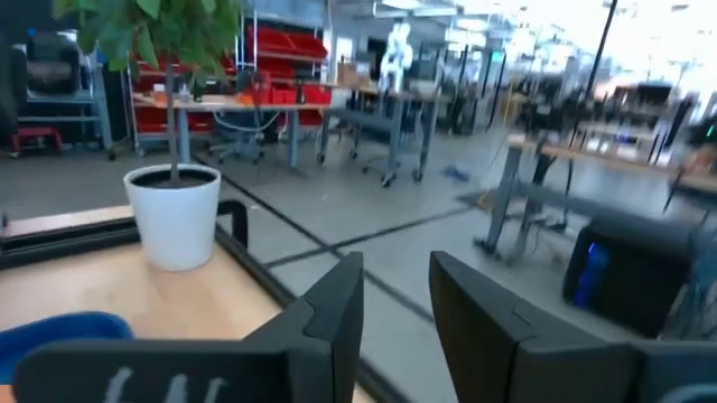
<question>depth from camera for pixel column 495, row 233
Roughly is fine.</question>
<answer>2.6 m</answer>
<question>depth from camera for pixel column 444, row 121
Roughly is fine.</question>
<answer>5.3 m</answer>
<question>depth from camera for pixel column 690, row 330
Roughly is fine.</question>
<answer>1.9 m</answer>
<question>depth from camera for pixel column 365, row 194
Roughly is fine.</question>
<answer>3.4 m</answer>
